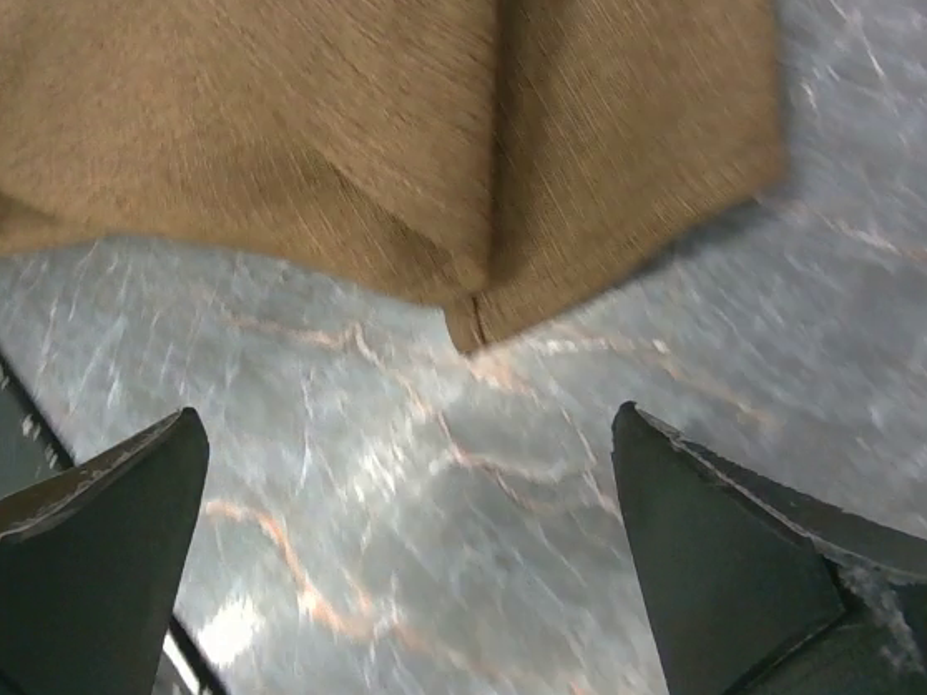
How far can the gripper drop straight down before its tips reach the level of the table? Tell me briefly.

The fingertips are 0.054 m off the table.

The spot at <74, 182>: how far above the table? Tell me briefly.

Relative to the table, the height of the spot at <74, 182> is 0.029 m.

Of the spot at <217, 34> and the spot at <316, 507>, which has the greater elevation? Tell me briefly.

Of the spot at <217, 34> and the spot at <316, 507>, the spot at <217, 34> is higher.

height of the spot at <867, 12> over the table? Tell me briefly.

The spot at <867, 12> is 0.000 m above the table.

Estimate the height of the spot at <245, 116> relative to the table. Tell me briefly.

The spot at <245, 116> is 0.031 m above the table.

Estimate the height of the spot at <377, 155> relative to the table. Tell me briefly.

Relative to the table, the height of the spot at <377, 155> is 0.039 m.

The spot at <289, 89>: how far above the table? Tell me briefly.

The spot at <289, 89> is 0.039 m above the table.

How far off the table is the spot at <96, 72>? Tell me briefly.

The spot at <96, 72> is 0.030 m above the table.

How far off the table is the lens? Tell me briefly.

The camera is 0.191 m above the table.

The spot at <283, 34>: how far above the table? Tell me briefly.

Relative to the table, the height of the spot at <283, 34> is 0.042 m.

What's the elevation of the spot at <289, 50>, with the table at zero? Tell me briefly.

Relative to the table, the height of the spot at <289, 50> is 0.041 m.

